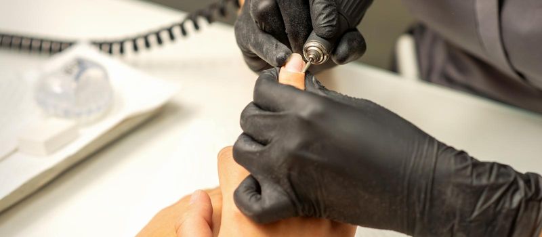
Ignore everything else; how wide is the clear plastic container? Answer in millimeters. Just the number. 63
